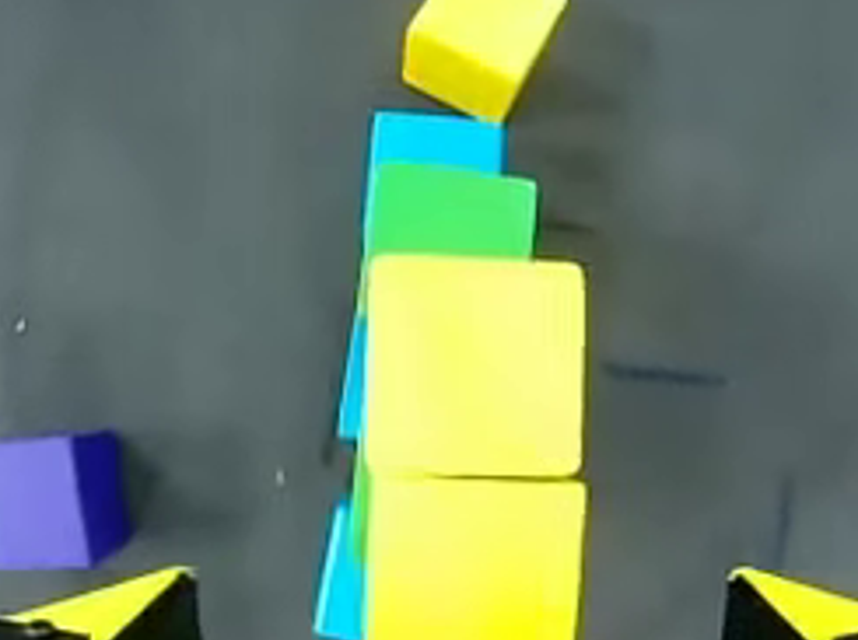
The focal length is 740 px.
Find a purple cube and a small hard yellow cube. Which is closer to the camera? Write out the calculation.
Purple cube: at (50, 487), depth ≈ 14.2 cm
Small hard yellow cube: at (471, 337), depth ≈ 10.1 cm
Depths: 10.1 < 14.2
Closer to the camera: small hard yellow cube
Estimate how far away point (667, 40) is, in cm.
20.9
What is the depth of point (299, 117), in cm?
19.0
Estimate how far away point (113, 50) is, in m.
0.18
